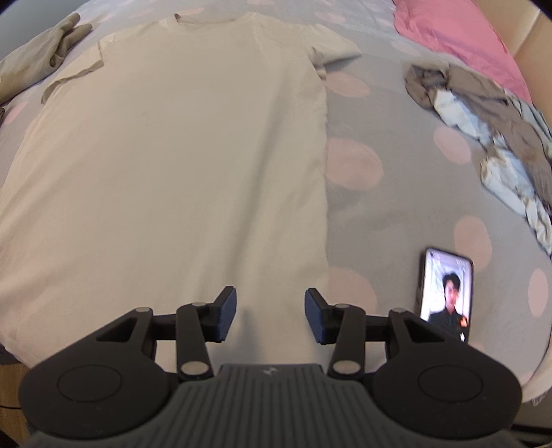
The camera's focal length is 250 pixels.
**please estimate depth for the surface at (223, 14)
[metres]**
0.416 m

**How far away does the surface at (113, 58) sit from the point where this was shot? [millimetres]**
344 mm

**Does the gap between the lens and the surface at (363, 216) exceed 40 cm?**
no

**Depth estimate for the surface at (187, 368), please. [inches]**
2.2 in

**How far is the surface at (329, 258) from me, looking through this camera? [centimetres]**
22.2 cm

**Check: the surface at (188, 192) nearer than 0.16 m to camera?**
no

